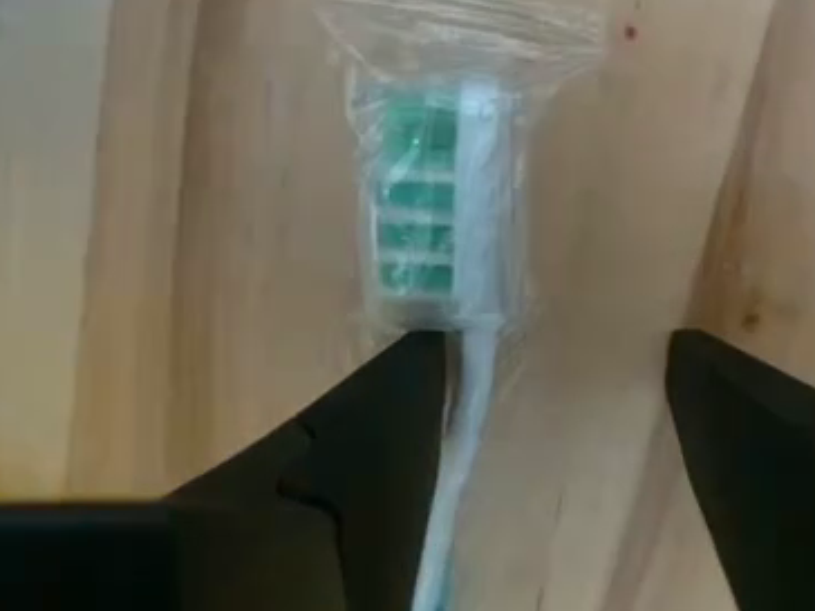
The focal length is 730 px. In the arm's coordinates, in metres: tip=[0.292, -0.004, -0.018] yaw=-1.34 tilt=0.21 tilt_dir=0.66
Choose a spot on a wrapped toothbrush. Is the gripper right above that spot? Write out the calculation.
Wrapped toothbrush: at (435, 222)
Spot straight below the gripper: (563, 366)
Gap right in the image ≈ -0.019 m
Gap up in the image ≈ 0.022 m
Image right, in the arm's axes = (cos(yaw), sin(yaw)) = (cos(-1.34), sin(-1.34)) = (0.229, -0.973)
Image up, in the arm's axes = (-sin(yaw), cos(yaw)) = (0.973, 0.229)
Move = gap right × image right + gap up × image up = -0.019 × (0.229, -0.973) + 0.022 × (0.973, 0.229) = (0.017, 0.024) m
Target = tip + move = (0.292, -0.004) + (0.017, 0.024) = (0.309, 0.020) m
Length of the move = √(0.017² + 0.024²) = 0.029 m
Lined up (within 0.02 m)? 0.029 ≥ 0.02, so no
